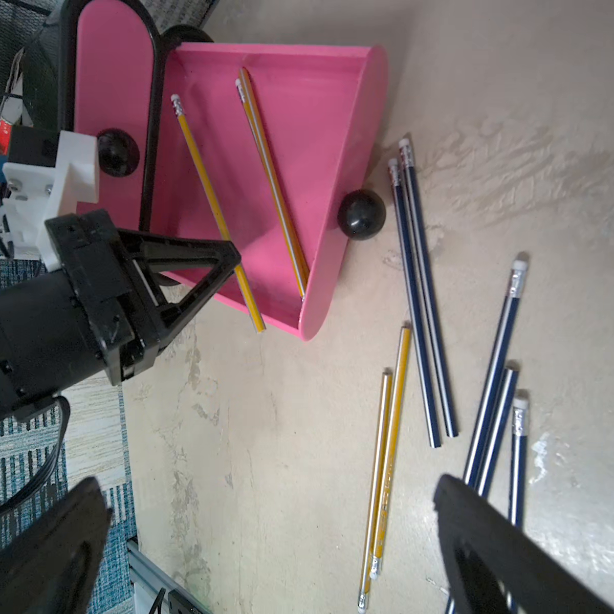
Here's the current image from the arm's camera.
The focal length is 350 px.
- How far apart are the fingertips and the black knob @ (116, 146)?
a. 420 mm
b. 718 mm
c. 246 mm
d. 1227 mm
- c
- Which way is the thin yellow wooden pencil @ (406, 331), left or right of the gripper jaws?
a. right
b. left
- a
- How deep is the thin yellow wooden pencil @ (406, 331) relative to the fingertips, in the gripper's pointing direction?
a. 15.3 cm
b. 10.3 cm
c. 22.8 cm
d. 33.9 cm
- a
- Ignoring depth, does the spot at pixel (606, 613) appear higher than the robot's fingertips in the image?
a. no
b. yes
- a
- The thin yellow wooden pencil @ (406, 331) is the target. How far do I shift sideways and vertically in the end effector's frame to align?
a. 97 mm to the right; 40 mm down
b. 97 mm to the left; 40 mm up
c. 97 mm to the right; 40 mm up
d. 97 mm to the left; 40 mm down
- a
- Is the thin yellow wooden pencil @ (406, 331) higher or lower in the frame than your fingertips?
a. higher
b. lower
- a
